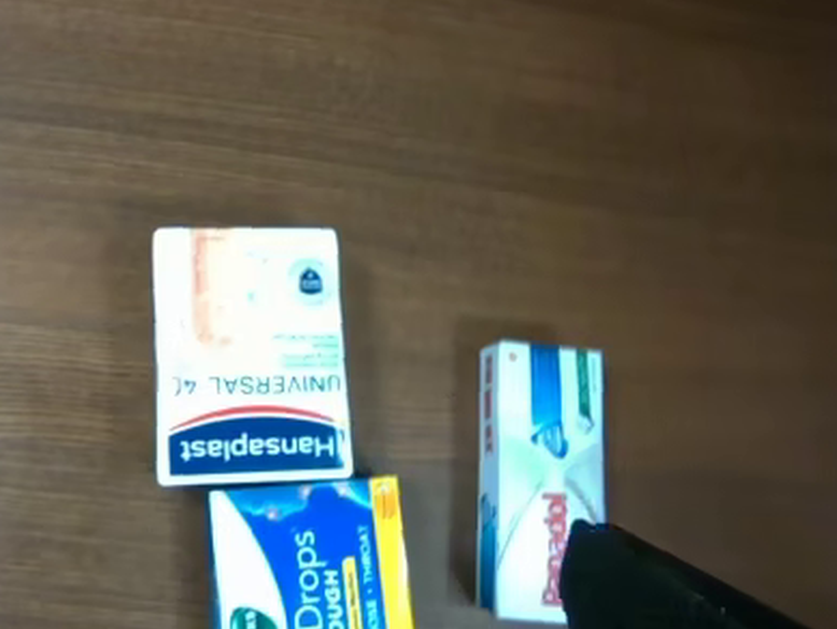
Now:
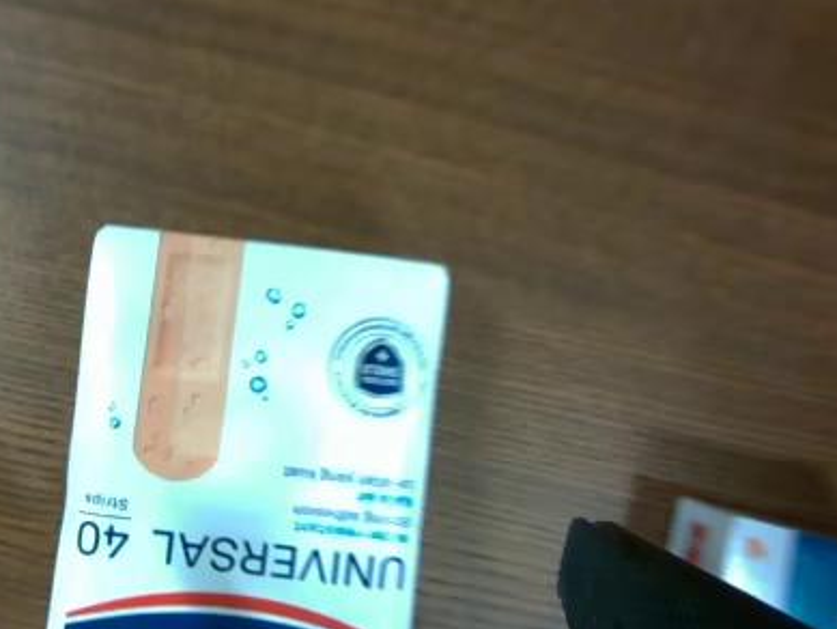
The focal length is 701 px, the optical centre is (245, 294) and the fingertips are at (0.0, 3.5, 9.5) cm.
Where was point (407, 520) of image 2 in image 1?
[337, 355]
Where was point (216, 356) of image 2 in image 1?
[227, 285]
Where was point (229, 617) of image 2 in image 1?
[254, 417]
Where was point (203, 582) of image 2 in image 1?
[238, 401]
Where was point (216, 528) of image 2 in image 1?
[241, 372]
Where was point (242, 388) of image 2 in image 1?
[243, 299]
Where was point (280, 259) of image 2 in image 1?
[251, 234]
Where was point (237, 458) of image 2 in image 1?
[247, 334]
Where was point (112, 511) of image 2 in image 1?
[185, 370]
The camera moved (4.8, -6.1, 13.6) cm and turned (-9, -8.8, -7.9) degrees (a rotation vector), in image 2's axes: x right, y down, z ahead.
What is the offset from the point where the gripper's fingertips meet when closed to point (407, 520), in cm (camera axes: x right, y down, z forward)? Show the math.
In image 1: (337, 355)
Lens distortion: small
Corrected for the turn = (337, 355) rotated by (9, 8.8, 7.9) degrees = (447, 265)
Disparity in y = 265 - 520 = -255 px
Pixels from centre = 265 - 294 = -29 px
Depth = (focal length * move down - pixels from centre * move ahead) / disparity = (701 * (-6.1) - (-29) * 13.6) / (-255) = (-4276.1 - (-394.4)) / (-255) = -3881.7 / (-255) = 15.2 cm
Right of the camera = (x - centre x) * depth / focal length = (407 - 245) * 15.2 / 701 = 3.5 cm
Down from the camera = (y - centre y) * depth / focal length = (520 - 294) * 15.2 / 701 = 4.9 cm
From the fingertips = (right, down, depth) - fingertips = (3.5, 4.9, 15.2) - (0.0, 3.5, 9.5) = (3.5, 1.4, 5.7) cm
If I closed now, would that point be between the fingertips? no
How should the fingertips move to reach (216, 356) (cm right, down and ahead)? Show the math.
In image 1: (227, 285)
Lens distortion: small
Corrected for the turn = (227, 285) rotated by (9, 8.8, 7.9) degrees = (345, 178)
Disparity in y = 178 - 356 = -178 px
Pixels from centre = 178 - 294 = -116 px
Depth = (focal length * move down - pixels from centre * move ahead) / disparity = (701 * (-6.1) - (-116) * 13.6) / (-178) = (-4276.1 - (-1577.6)) / (-178) = -2698.5 / (-178) = 15.2 cm
Right of the camera = (x - centre x) * depth / focal length = (216 - 245) * 15.2 / 701 = -0.6 cm
Down from the camera = (y - centre y) * depth / focal length = (356 - 294) * 15.2 / 701 = 1.3 cm
From the fingertips = (right, down, depth) - fingertips = (-0.6, 1.3, 15.2) - (0.0, 3.5, 9.5) = (-0.6, -2.2, 5.7) cm
If I closed now, would that point be between the fingertips? no
